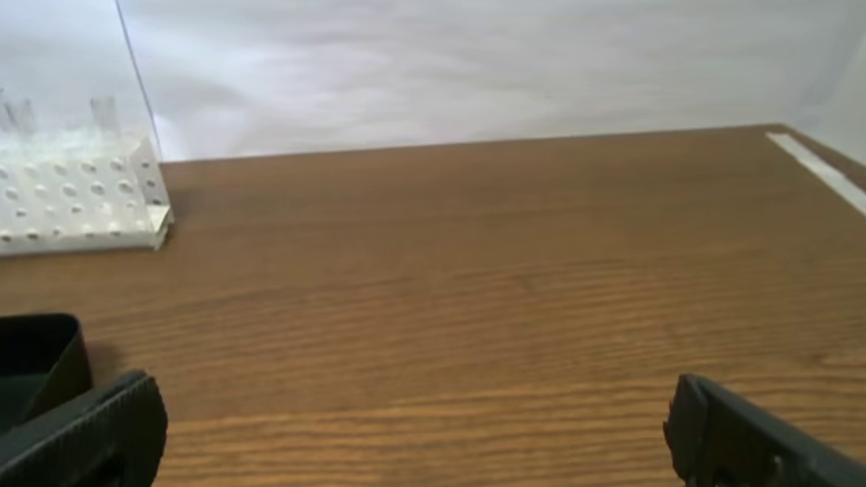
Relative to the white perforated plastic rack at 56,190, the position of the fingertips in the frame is lower.
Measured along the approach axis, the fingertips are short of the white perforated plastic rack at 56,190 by 28.8 cm.
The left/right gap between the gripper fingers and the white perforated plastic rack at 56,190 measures 31.2 cm left.
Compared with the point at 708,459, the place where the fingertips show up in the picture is higher.
